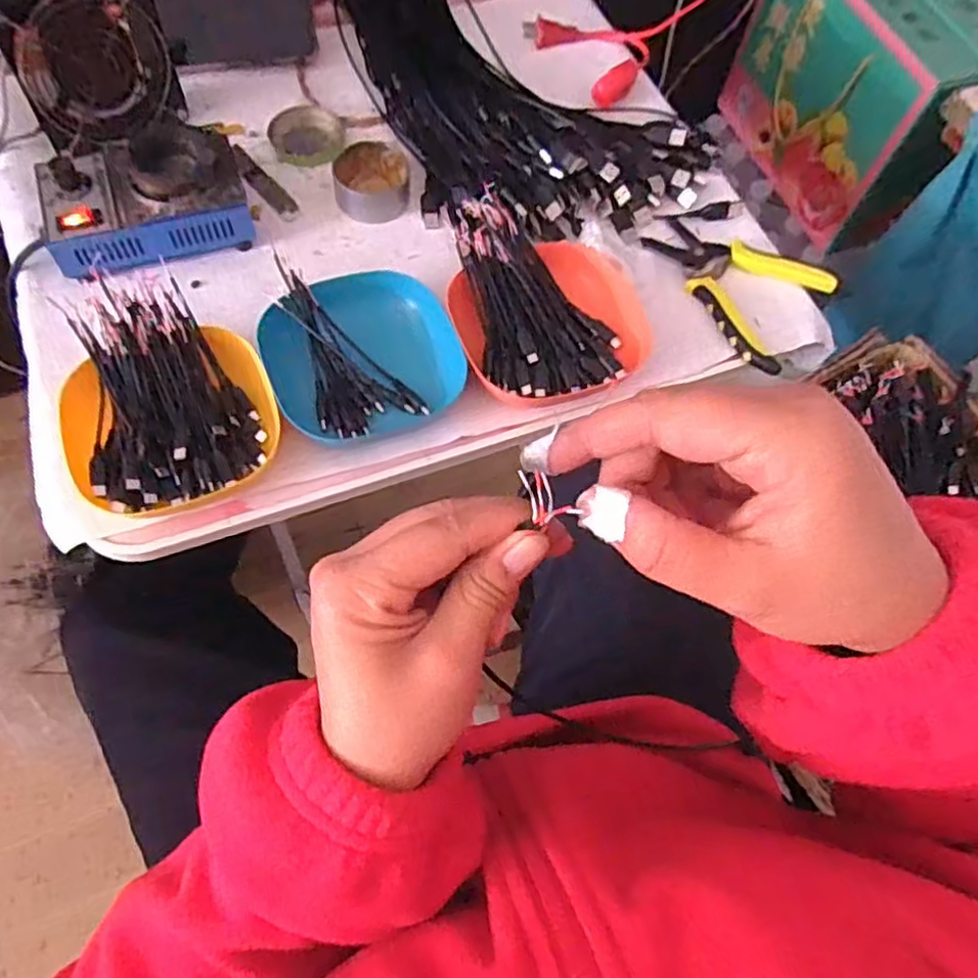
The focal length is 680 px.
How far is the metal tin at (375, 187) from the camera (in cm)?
57.8
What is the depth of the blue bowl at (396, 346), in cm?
50.5
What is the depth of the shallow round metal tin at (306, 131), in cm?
61.6
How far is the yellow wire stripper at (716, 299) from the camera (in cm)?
55.9
